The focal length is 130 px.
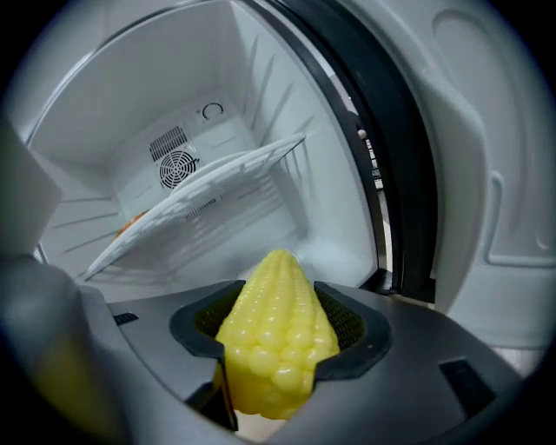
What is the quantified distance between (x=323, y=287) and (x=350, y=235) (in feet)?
0.273

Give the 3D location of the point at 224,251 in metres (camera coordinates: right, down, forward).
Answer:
(-0.122, 0.072, 0.276)

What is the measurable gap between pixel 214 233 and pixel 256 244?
0.097 m

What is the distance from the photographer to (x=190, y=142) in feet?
0.732

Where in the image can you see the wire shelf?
(201, 204)

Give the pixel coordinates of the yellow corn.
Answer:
(276, 322)

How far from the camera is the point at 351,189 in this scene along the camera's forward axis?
107 millimetres

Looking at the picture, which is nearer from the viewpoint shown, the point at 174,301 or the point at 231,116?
the point at 174,301

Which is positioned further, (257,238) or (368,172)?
(257,238)

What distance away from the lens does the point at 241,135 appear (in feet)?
0.817

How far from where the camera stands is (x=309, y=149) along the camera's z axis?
125 mm

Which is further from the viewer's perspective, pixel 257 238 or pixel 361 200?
pixel 257 238

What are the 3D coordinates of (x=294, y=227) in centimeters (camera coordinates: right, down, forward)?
(3.3, 1.7, 29.4)

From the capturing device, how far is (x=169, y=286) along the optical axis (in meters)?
0.232

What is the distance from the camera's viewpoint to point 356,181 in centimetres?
9.9

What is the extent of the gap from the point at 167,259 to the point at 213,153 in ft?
0.835

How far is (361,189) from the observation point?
10.1 centimetres

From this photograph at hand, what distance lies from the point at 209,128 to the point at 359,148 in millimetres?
293

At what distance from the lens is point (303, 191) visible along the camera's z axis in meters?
0.182
